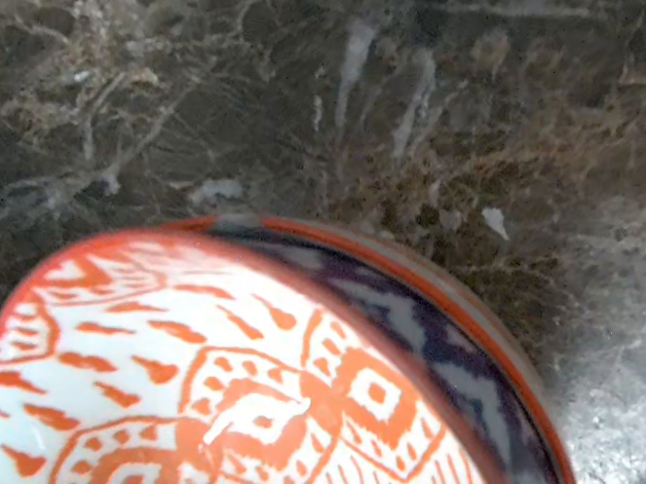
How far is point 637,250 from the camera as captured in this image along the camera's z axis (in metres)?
0.140

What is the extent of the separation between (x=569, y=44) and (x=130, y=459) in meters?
0.120

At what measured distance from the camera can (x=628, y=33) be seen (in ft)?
0.430

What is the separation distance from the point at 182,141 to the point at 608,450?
133 millimetres

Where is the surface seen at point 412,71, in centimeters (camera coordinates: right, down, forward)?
(2.2, -3.7, 15.5)

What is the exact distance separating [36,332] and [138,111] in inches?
3.11

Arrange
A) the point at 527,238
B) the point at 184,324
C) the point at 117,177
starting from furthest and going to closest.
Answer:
the point at 117,177 > the point at 527,238 > the point at 184,324

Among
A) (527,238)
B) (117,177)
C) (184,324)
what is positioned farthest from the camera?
(117,177)

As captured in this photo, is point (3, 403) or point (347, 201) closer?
point (3, 403)

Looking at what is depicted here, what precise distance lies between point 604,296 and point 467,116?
2.02 inches

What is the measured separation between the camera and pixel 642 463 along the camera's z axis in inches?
5.92

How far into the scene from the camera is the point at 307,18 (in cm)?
16.3

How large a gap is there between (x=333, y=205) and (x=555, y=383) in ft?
0.230

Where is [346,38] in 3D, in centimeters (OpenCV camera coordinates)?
(0.7, -4.4, 16.0)

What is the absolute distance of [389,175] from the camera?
0.163 meters

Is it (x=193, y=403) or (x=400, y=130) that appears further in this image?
(x=400, y=130)

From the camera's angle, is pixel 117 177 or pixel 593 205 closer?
pixel 593 205

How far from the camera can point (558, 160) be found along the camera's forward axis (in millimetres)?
143

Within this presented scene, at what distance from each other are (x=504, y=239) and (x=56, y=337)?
0.093 m

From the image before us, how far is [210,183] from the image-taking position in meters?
0.186

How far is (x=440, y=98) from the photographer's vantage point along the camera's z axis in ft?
0.502

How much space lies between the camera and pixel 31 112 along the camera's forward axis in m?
0.205

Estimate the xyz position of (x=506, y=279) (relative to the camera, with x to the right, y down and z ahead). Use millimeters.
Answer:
(45, 9, 156)
